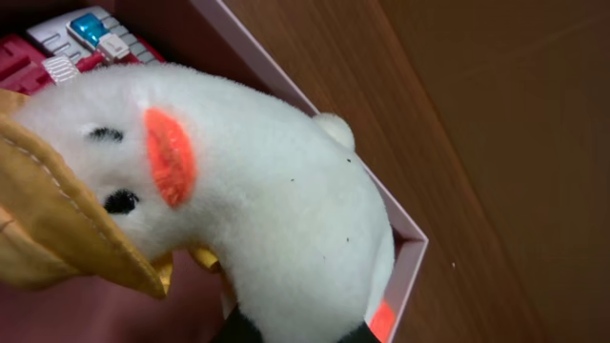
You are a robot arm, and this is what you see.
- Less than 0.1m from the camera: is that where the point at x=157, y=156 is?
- Yes
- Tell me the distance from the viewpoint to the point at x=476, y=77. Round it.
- The camera is 0.30m from the point at x=476, y=77.
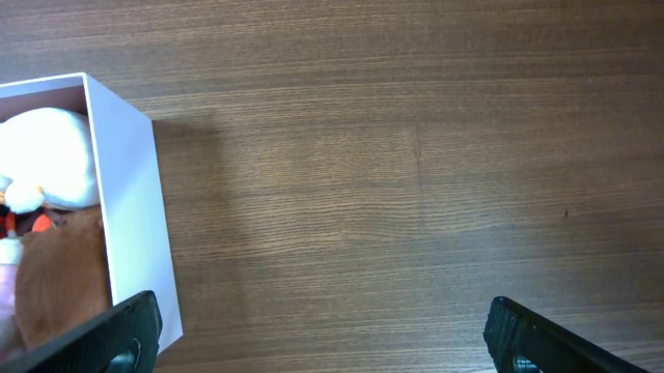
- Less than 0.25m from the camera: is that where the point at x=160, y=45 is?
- No
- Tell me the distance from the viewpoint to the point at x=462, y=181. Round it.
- The camera is 0.31m from the point at x=462, y=181.
